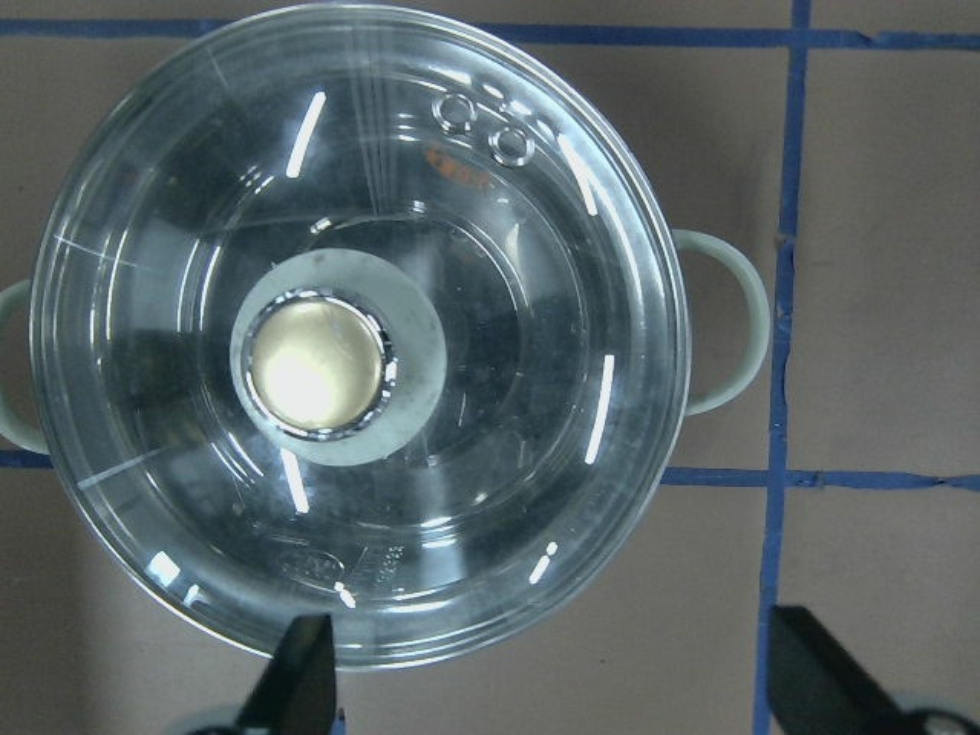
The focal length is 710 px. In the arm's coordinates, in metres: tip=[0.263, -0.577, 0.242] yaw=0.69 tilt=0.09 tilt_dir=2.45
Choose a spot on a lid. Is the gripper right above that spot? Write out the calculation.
Lid: at (359, 328)
Spot straight below the gripper: (526, 483)
Offset right in the image ≈ -0.050 m
Offset up in the image ≈ 0.068 m
Image right, in the arm's axes = (cos(yaw), sin(yaw)) = (cos(0.69), sin(0.69)) = (0.771, 0.637)
Image up, in the arm's axes = (-sin(yaw), cos(yaw)) = (-0.637, 0.771)
Move = offset right × image right + offset up × image up = -0.050 × (0.771, 0.637) + 0.068 × (-0.637, 0.771) = (-0.082, 0.021) m
Goal = tip + move = (0.263, -0.577) + (-0.082, 0.021) = (0.181, -0.556) m
Distance to move = √((-0.082)² + 0.021²) = 0.085 m
Lined up (within 0.02 m)? 0.085 ≥ 0.02, so no
